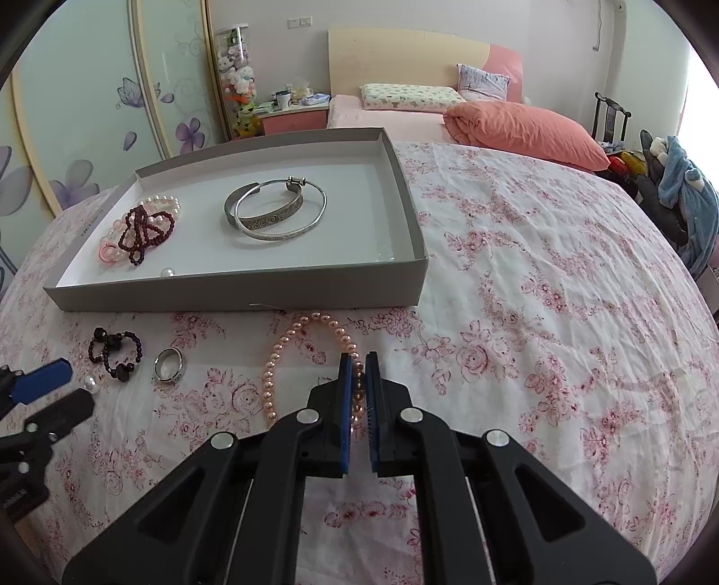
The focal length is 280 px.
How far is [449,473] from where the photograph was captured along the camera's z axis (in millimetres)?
49

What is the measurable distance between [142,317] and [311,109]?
1.810 m

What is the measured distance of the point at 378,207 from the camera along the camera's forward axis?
209mm

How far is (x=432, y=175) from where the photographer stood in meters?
0.252

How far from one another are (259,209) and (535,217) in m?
0.245

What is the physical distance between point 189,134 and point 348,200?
71.31 inches

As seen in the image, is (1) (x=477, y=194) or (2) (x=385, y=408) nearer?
(2) (x=385, y=408)

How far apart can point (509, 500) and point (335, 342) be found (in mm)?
110

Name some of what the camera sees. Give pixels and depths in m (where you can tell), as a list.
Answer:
- pink pearl strand (275,356)
- flowered wardrobe (90,112)
- orange duvet (525,128): 0.788 m
- blue plush (682,189)
- pink nightstand (292,119): 1.544 m
- loose pearl (167,272)

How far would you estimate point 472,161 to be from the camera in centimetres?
28.1

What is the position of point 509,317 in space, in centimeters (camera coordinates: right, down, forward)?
(8.8, 1.5, 14.4)

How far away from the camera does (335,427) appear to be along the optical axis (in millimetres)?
69

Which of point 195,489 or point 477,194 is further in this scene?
point 477,194

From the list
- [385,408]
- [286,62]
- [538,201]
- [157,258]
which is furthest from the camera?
[286,62]

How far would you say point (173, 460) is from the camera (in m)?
0.094

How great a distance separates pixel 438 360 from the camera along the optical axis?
13.0 centimetres

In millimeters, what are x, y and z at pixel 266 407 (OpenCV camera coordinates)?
(-43, 53, 115)

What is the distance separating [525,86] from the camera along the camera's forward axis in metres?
1.523
